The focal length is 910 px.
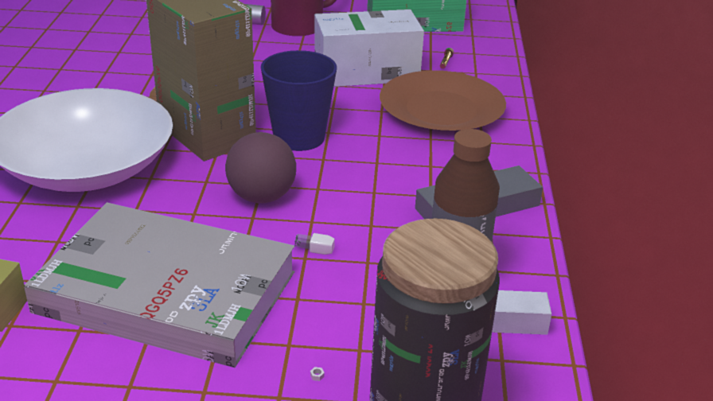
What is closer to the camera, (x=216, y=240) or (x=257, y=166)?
(x=216, y=240)

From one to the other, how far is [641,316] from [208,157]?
126.1cm

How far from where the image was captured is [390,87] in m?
1.095

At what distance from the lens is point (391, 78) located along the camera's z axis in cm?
113.1

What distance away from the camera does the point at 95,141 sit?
990mm

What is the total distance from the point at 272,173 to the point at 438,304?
0.328 m

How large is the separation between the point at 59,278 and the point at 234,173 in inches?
7.74

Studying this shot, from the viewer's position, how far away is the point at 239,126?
97.9 centimetres

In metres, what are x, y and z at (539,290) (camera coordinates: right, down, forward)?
(0.163, 0.080, 0.812)

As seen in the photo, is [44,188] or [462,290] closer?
[462,290]

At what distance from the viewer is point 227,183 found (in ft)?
3.078

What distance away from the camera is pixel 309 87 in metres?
0.941

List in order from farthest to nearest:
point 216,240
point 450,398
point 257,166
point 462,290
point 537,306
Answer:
1. point 257,166
2. point 216,240
3. point 537,306
4. point 450,398
5. point 462,290

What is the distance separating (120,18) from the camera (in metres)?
1.272

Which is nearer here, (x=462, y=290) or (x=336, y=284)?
(x=462, y=290)

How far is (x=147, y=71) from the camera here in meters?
1.142

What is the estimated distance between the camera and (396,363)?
0.618 meters

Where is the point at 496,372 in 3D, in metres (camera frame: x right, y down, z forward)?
(0.111, 0.137, 0.726)

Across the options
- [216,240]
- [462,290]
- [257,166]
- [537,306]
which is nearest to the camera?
[462,290]

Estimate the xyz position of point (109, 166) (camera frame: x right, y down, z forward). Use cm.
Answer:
(-25.7, -3.5, 95.0)

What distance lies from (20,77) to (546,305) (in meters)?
0.714

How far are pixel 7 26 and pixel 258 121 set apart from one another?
43.4cm

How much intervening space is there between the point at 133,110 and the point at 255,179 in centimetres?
21.2
